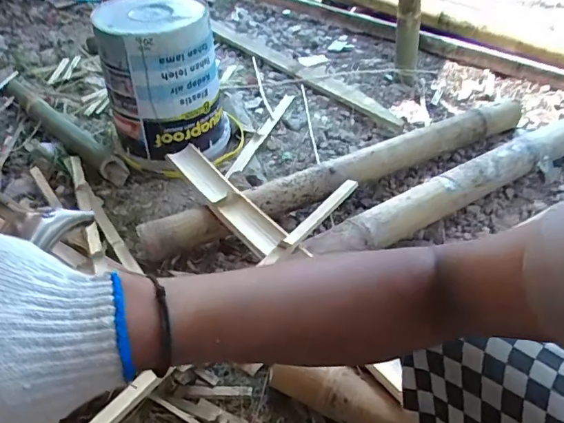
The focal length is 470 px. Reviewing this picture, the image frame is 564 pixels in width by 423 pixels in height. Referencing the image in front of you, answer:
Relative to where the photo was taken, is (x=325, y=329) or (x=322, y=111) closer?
(x=325, y=329)

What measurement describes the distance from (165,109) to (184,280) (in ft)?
2.784

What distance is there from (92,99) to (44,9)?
0.895 meters

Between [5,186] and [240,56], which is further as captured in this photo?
[240,56]

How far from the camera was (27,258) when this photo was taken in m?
0.252

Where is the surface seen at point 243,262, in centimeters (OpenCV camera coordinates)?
(-8.1, 10.6, 97.9)

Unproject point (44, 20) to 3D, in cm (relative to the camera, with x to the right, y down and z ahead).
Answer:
(-97.1, -78.2, 193.5)

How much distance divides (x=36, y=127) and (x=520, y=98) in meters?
1.353

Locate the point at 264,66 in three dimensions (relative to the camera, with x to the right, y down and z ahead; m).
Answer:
(-0.055, -0.457, 1.489)

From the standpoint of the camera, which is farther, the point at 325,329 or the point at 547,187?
the point at 547,187

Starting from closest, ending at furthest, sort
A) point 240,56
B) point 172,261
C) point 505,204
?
point 172,261
point 505,204
point 240,56

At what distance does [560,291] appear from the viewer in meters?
0.273

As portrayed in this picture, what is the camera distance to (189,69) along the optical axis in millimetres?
1008

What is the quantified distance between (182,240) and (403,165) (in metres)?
0.544

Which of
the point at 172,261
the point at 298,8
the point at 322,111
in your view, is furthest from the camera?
the point at 298,8

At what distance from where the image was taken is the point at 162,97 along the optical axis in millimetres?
1039

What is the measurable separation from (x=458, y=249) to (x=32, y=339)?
0.911 feet

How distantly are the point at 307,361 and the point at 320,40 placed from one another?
4.790ft

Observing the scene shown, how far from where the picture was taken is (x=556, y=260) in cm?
27.9

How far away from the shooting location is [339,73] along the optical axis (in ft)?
4.719

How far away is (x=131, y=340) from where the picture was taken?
24.8 cm

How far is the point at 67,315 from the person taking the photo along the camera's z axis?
240 mm

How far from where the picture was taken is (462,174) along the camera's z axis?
3.367 feet
